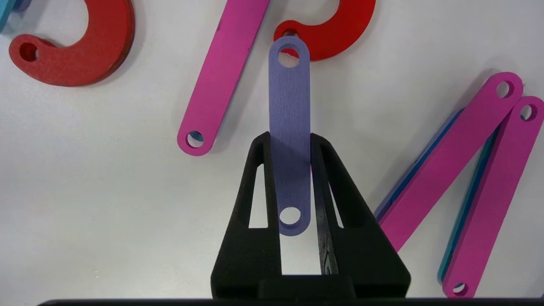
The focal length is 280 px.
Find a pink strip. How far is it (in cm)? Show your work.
Location: (242, 16)
Endpoints: (202, 66), (238, 80)
Apparent size = √((238 - 202)² + (80 - 66)²) = 39 px
Real size ≈ 2.0 cm
Distance from the camera = focal length · real size / apparent size = 280 · 2.0 / 39 = 14.4 cm
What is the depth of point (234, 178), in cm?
16.6
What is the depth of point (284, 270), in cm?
17.8
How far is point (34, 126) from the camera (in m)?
0.156
